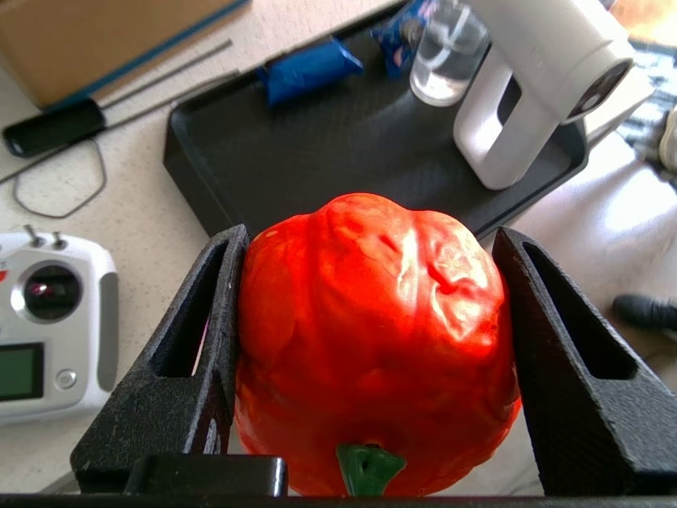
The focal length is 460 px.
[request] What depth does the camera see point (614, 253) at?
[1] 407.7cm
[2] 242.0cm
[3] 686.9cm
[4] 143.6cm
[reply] 4
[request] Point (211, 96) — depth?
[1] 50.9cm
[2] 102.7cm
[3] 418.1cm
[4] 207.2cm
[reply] 1
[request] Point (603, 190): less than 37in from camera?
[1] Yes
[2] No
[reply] 2
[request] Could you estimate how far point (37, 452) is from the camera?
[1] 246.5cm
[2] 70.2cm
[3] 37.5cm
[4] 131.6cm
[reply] 3
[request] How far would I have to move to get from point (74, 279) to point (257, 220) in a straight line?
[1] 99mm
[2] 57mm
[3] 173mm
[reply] 3
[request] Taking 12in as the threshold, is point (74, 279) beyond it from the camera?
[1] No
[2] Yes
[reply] 2
